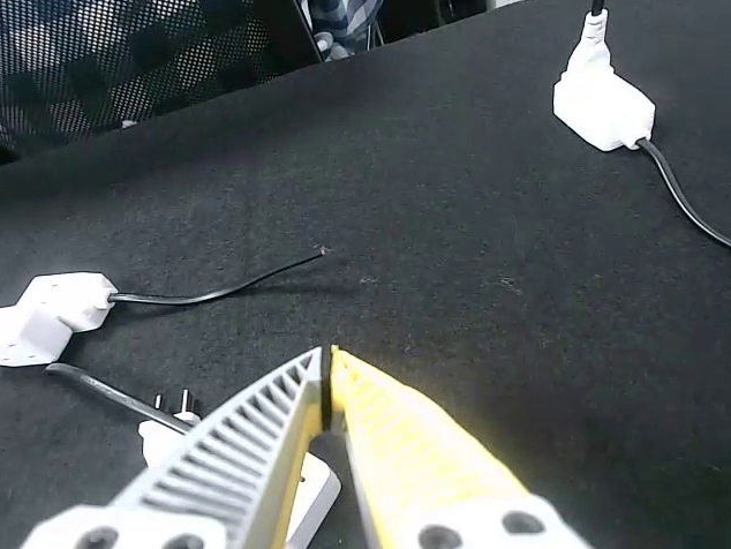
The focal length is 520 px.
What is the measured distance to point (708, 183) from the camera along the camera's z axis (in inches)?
9.58

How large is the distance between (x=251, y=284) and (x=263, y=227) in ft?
0.14

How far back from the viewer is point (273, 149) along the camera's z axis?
34.9 centimetres

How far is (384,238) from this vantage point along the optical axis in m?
0.27

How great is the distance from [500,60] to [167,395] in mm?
287

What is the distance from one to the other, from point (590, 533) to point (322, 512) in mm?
88

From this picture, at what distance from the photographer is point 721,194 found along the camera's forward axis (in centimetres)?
23.8

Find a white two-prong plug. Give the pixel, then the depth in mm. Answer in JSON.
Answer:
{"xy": [158, 430], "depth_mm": 218}

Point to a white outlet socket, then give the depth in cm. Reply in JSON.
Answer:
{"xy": [47, 315], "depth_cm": 26.8}

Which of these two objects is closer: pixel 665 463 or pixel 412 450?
pixel 412 450

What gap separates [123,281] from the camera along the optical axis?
0.988 feet

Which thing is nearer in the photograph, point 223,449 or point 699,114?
point 223,449

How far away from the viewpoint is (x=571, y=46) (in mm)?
337

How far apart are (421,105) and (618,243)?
6.28 inches

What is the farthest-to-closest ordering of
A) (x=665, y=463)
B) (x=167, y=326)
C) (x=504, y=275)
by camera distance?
1. (x=167, y=326)
2. (x=504, y=275)
3. (x=665, y=463)

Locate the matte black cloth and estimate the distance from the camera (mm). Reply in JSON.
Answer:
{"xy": [434, 253], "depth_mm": 257}

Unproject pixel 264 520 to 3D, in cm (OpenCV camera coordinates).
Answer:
(-1.6, 3.8, 8.2)

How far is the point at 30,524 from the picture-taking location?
0.715ft

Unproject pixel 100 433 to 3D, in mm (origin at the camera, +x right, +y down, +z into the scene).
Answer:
(-121, 72, 239)

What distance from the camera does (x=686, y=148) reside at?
0.854ft
